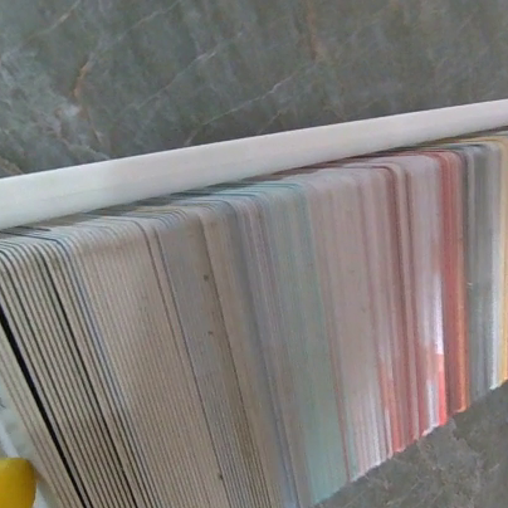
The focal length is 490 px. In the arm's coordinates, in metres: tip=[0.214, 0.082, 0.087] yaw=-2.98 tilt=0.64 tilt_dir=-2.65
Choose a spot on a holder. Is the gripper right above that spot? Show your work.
Holder: pixel (191, 165)
Going straight down, the gripper lands at: (235, 439)
Error right in the picture ≈ -0.002 m
Error up in the picture ≈ 0.058 m
Picture right, in the arm's axes = (cos(yaw), sin(yaw)) = (cos(-2.98), sin(-2.98)) = (-0.987, -0.161)
Picture up, in the arm's axes = (-sin(yaw), cos(yaw)) = (0.161, -0.987)
Move = error right × picture right + error up × picture up = -0.002 × (-0.987, -0.161) + 0.058 × (0.161, -0.987) = (0.011, -0.057) m
New position = tip + move = (0.214, 0.082) + (0.011, -0.057) = (0.225, 0.025) m
Distance to move = √(0.011² + (-0.057)²) = 0.058 m
Lined up (within 0.02 m)? 0.058 ≥ 0.02, so no
